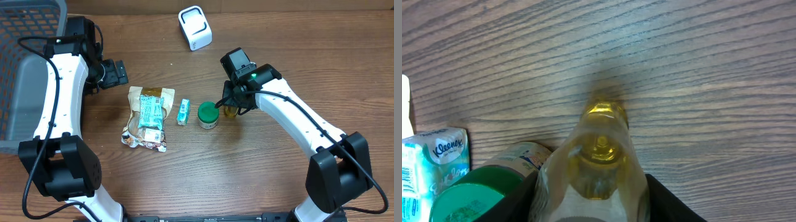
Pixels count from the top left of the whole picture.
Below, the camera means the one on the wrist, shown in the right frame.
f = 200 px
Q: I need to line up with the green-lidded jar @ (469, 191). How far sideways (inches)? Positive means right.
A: -3.1
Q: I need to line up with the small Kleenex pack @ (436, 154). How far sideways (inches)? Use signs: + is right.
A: -5.4
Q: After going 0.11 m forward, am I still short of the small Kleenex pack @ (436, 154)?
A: No.
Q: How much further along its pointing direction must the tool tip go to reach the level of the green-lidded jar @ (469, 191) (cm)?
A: 1.7
